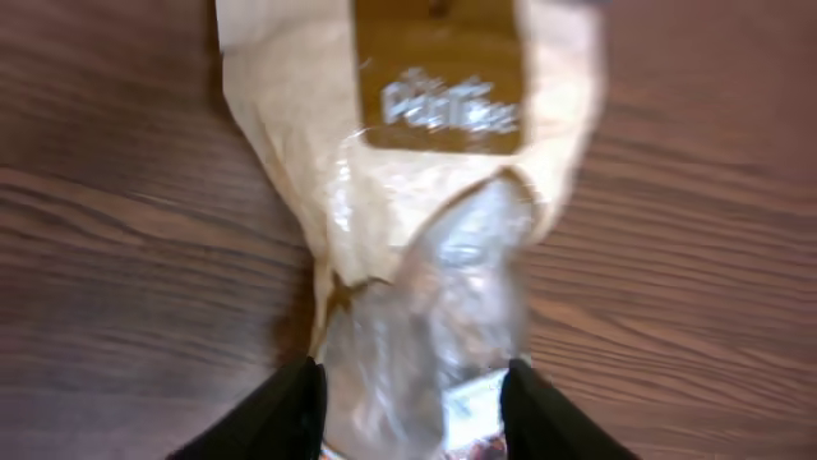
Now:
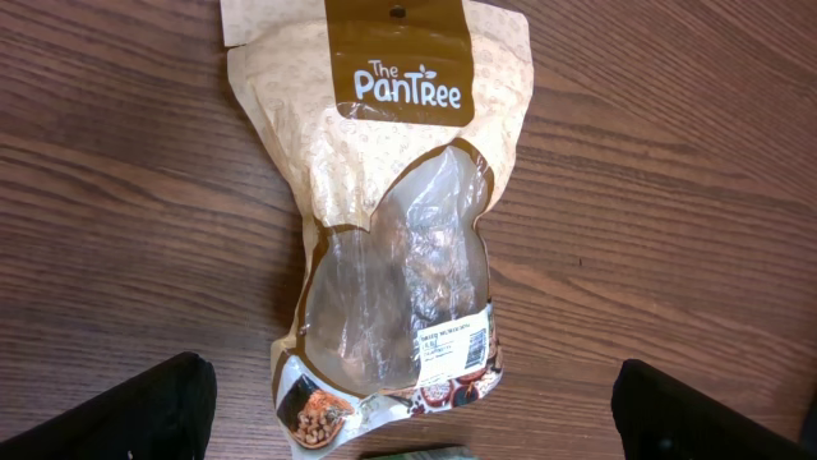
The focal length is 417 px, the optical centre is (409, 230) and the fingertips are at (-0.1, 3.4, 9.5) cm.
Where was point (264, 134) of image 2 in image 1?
[269, 163]
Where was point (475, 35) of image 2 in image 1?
[534, 39]
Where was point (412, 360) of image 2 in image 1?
[439, 429]
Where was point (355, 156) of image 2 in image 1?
[381, 195]
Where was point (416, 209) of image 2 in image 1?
[451, 252]
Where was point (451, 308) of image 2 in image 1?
[482, 363]
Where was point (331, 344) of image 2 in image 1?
[346, 414]
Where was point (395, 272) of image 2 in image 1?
[421, 326]
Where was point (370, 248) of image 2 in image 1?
[394, 302]
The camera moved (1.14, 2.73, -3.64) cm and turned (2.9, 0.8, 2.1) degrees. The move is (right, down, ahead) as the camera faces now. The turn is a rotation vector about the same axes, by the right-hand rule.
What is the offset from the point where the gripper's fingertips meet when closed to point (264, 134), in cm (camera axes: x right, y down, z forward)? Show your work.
Match in image 1: (269, 163)
Lens distortion: small
With the camera's turn undone = (269, 163) rotated by (-2.9, -0.8, -2.1) degrees = (261, 189)
Shift in y = 189 - 134 = 55 px
Pixels from centre = 189 - 230 = -41 px
Depth = (focal length · move down - pixels from centre · move ahead) / shift = (417 · 2.73 - (-41) · (-3.64)) / 55 = (1138.41 - 149.24) / 55 = 989.17 / 55 = 18.0 cm
Right of the camera = (x - centre x) · depth / focal length = (264 - 409) · 18.0 / 417 = -6.3 cm
Down from the camera = (y - centre y) · depth / focal length = (134 - 230) · 18.0 / 417 = -4.1 cm
Offset = (right, down, depth) - fingertips = (-6.3, -4.1, 18.0) - (-0.1, 3.4, 9.5) = (-6.2, -7.5, 8.5) cm
Between the fingers? no
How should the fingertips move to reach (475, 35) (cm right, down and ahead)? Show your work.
Match in image 1: (534, 39)
Lens distortion: small
With the camera's turn undone = (534, 39) rotated by (-2.9, -0.8, -2.1) degrees = (519, 60)
Shift in x = 519 - 475 = 44 px
Pixels from centre = 519 - 409 = 110 px
Depth = (focal length · move right - pixels from centre · move ahead) / shift = (417 · 1.14 - 110 · (-3.64)) / 44 = (475.38 - (-400.4)) / 44 = 875.78 / 44 = 19.9 cm
Right of the camera = (x - centre x) · depth / focal length = (475 - 409) · 19.9 / 417 = 3.1 cm
Down from the camera = (y - centre y) · depth / focal length = (35 - 230) · 19.9 / 417 = -9.3 cm
Offset = (right, down, depth) - fingertips = (3.1, -9.3, 19.9) - (-0.1, 3.4, 9.5) = (3.2, -12.7, 10.4) cm
Between the fingers? no
